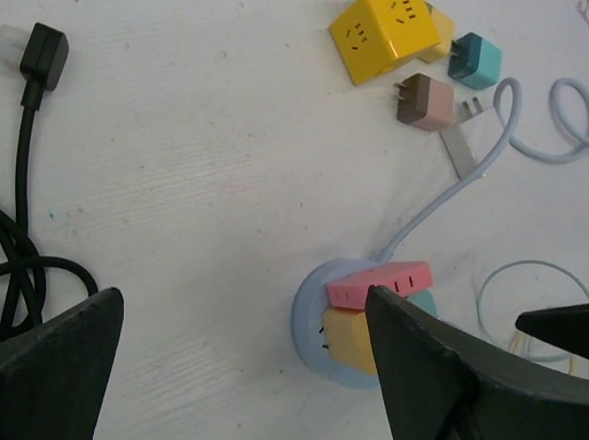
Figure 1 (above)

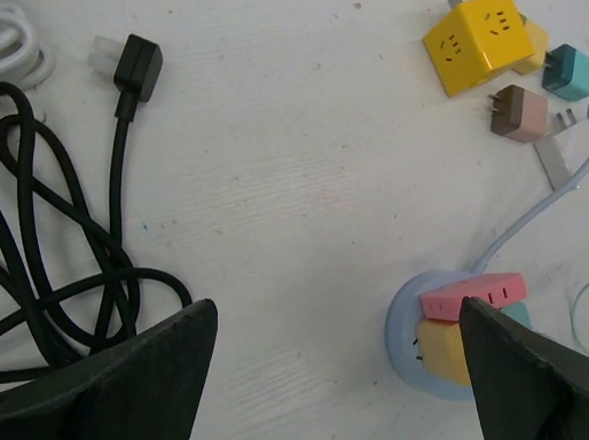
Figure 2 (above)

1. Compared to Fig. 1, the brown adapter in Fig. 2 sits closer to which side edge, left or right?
right
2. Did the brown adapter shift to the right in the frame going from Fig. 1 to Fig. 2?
yes
